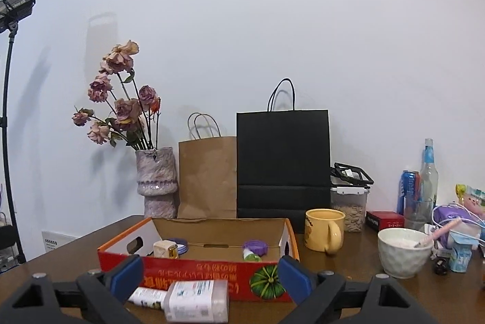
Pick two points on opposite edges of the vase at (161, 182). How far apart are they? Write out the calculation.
Real span ≈ 12.7 cm
Endpoints: (137, 183), (177, 182)
Apparent span = √((177 − 137)² + (183 − 182)²) = 40 px
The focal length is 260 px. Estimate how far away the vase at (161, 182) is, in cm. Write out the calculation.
Depth = focal length × real span / apparent span = 260 × 12.7 / 40 = 82.5 cm
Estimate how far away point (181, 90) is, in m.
0.807
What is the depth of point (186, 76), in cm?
79.1
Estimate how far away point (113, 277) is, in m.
0.095
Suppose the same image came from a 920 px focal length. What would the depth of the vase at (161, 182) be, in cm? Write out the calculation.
Depth = focal length × real span / apparent span = 920 × 12.7 / 40 = 292.1 cm
